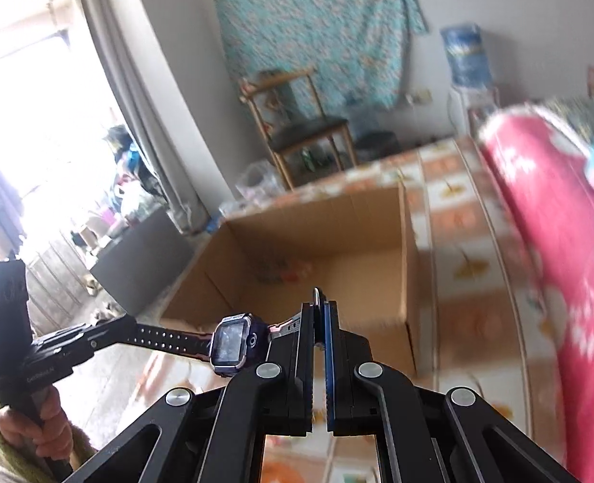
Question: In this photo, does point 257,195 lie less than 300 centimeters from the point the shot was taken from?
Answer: Yes

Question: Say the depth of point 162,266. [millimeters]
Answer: Roughly 1526 millimeters

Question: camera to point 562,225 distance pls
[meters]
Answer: Roughly 0.286 meters

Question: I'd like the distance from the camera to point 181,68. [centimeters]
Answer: Roughly 144.6 centimeters

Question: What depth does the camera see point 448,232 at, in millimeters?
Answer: Roughly 410 millimeters

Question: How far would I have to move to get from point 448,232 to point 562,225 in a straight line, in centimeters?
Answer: Roughly 18.4 centimeters

